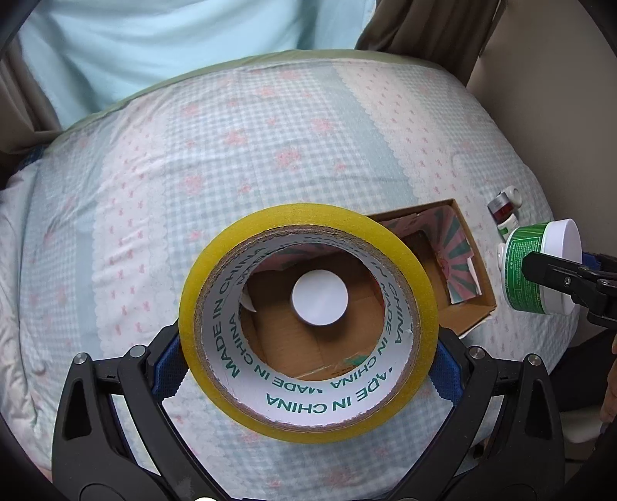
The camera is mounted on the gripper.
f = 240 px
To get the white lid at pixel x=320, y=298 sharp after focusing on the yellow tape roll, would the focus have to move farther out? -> Yes.
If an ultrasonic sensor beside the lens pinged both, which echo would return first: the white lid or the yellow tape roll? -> The yellow tape roll.
